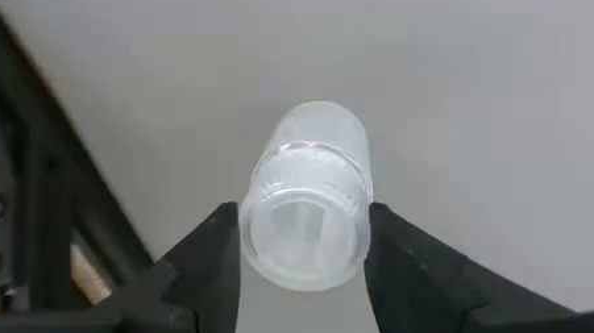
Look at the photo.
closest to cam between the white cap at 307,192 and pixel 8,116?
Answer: the white cap at 307,192
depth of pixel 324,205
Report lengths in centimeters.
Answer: about 10.5 cm
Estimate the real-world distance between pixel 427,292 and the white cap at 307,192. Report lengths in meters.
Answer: about 0.040 m
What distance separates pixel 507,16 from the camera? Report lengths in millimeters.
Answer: about 171 mm
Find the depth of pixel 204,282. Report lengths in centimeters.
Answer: about 6.6 cm
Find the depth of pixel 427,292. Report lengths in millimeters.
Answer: about 73 mm
